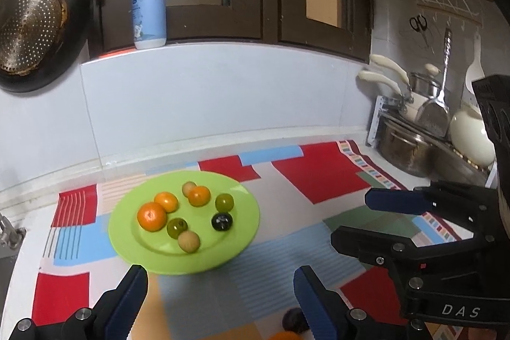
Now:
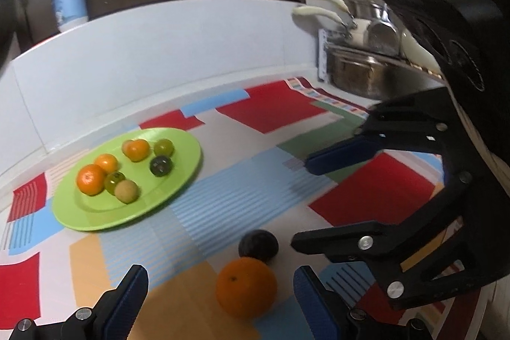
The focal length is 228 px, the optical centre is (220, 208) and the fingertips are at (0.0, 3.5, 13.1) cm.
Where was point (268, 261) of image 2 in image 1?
[302, 332]
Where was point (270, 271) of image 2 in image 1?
out of view
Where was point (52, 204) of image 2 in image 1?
[107, 227]
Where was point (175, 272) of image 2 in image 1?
[227, 328]
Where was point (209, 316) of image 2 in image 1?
out of view
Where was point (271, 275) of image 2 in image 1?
out of view
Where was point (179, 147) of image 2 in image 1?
[238, 203]
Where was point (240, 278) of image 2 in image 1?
out of view
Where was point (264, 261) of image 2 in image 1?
[300, 333]
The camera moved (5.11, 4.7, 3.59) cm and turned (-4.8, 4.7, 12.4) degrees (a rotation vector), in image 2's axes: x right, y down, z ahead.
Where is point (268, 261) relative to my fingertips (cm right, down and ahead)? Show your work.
In image 1: (302, 332)
Lens distortion: too large to triangulate
Depth by eye ≈ 17.0 cm
Right of the camera ≈ 3.7 cm
Down from the camera ≈ 4.1 cm
Offset = (right, down, depth) − fingertips = (3.7, 4.1, 17.0) − (0.0, 3.5, 13.1) = (3.7, 0.6, 3.9) cm
Between the fingers? no
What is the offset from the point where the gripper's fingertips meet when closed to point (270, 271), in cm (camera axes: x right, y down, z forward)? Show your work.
In image 1: out of view, so can't triangulate
Depth by eye ≈ 14.3 cm
Right of the camera ≈ 3.3 cm
Down from the camera ≈ 4.1 cm
Offset = (right, down, depth) − fingertips = (3.3, 4.1, 14.3) − (0.0, 3.5, 13.1) = (3.3, 0.6, 1.2) cm
Between the fingers? maybe
